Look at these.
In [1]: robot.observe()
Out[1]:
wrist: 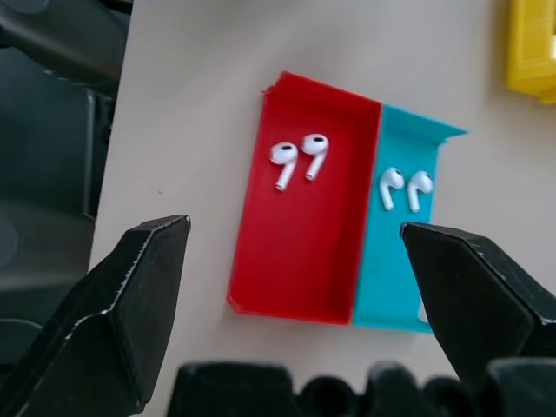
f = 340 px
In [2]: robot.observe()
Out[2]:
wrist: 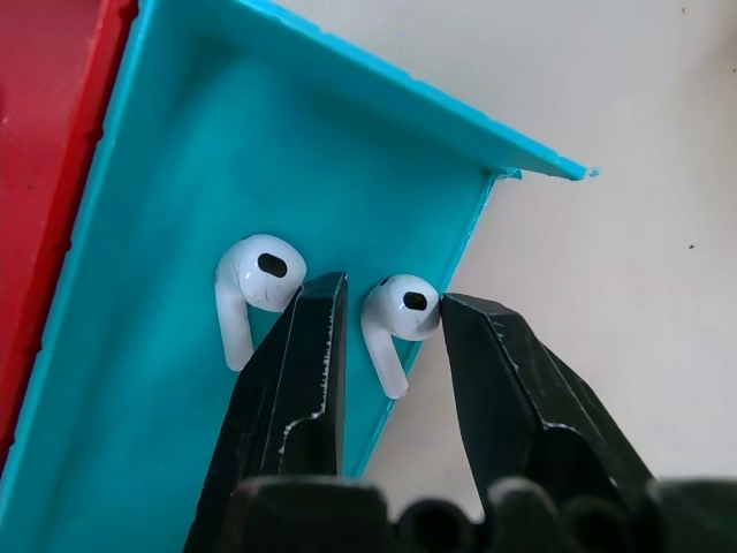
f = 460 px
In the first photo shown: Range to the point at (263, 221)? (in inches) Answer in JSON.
{"value_in": 9.1}

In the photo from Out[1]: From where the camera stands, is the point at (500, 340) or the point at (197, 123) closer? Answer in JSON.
{"value": "point at (500, 340)"}

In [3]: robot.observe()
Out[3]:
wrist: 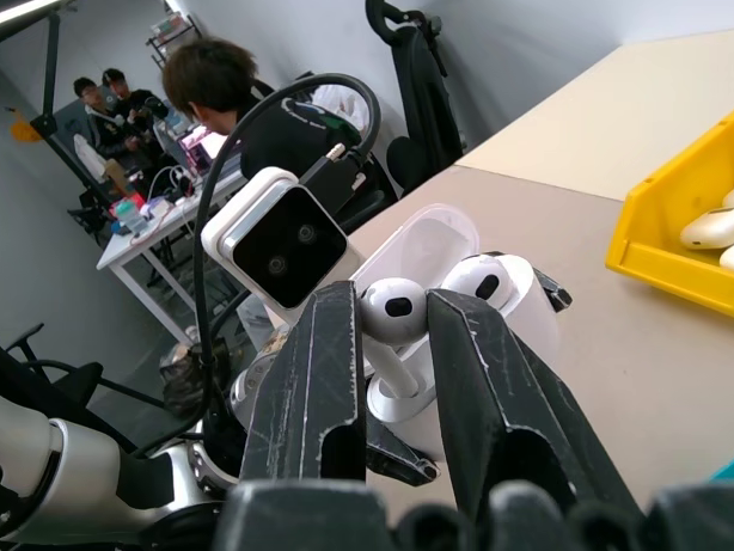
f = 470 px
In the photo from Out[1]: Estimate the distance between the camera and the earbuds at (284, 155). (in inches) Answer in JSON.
{"value_in": 8.9}

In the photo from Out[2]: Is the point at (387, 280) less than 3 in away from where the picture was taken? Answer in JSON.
{"value": false}

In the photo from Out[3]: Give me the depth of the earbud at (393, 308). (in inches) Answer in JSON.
{"value_in": 3.9}

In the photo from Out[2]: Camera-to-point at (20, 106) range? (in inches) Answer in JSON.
{"value_in": 3.2}

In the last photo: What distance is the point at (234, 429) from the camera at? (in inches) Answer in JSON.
{"value_in": 12.1}

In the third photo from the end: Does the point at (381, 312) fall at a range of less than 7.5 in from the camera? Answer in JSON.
{"value": false}

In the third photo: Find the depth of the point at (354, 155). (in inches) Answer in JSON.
{"value_in": 8.3}

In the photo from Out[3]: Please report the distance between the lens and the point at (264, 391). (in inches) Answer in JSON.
{"value_in": 2.6}

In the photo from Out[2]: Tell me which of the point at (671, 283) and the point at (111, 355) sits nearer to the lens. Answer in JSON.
{"value": "point at (111, 355)"}

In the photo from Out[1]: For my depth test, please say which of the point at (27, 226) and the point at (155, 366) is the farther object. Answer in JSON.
{"value": "point at (27, 226)"}

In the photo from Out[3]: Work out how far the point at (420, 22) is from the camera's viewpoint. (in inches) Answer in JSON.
{"value_in": 44.9}

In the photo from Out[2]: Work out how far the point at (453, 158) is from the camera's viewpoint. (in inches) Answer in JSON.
{"value_in": 4.1}

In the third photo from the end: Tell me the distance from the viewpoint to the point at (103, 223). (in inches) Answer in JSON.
{"value_in": 8.2}

